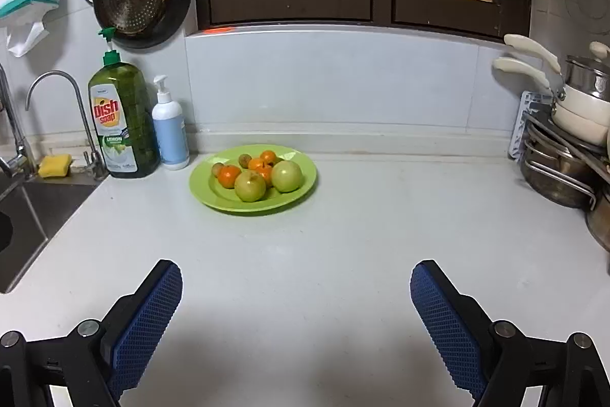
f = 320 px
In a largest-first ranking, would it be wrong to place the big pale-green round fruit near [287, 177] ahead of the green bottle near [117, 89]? Yes
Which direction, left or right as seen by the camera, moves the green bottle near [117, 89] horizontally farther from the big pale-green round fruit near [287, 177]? Left
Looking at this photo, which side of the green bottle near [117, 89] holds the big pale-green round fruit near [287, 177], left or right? Right
